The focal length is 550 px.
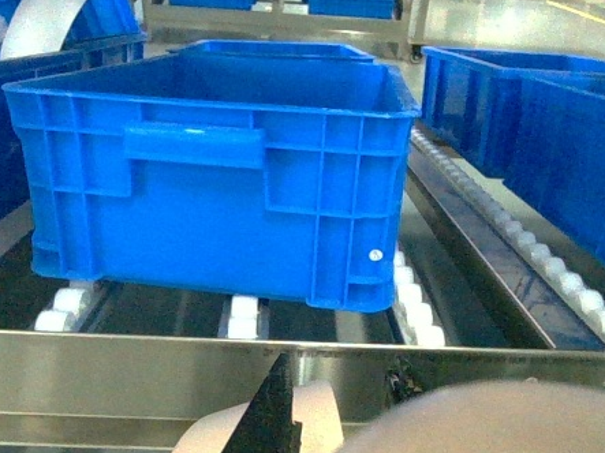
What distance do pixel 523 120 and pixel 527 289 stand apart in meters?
0.392

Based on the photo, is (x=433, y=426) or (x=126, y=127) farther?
(x=126, y=127)

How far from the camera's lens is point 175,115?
390 mm

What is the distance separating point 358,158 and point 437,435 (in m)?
0.325

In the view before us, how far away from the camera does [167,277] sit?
1.484ft

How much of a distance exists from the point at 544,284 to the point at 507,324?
0.051 m

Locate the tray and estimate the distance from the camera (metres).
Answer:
(318, 191), 0.400 metres

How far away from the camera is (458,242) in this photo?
1.934ft

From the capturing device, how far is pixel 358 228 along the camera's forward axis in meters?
0.415

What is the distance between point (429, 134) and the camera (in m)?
1.289

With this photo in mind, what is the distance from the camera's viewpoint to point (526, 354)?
37.9cm

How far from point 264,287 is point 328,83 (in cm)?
45.1

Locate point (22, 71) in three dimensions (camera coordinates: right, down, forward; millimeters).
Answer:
(-290, -161, 564)

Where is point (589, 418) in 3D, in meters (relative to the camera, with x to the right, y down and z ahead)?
(0.038, 0.025, 0.072)

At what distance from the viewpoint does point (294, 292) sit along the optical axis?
0.445 m

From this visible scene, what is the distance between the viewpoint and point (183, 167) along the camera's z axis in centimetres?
41.0

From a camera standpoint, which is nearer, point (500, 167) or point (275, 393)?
point (275, 393)
